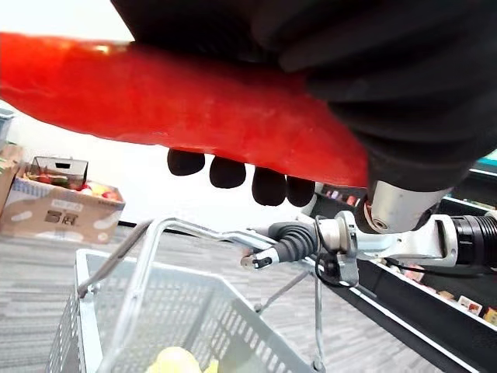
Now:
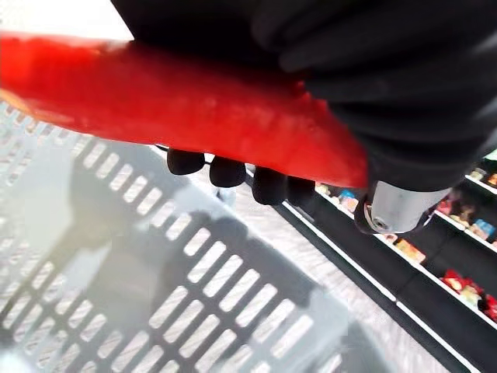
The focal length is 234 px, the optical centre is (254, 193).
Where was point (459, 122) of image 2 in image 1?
on the gripper
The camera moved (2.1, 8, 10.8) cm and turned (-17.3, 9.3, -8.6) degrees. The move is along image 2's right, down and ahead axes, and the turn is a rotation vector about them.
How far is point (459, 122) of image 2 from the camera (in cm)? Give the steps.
In image 1: it moves with the camera, so can't triangulate
Depth ~ 5.0 cm
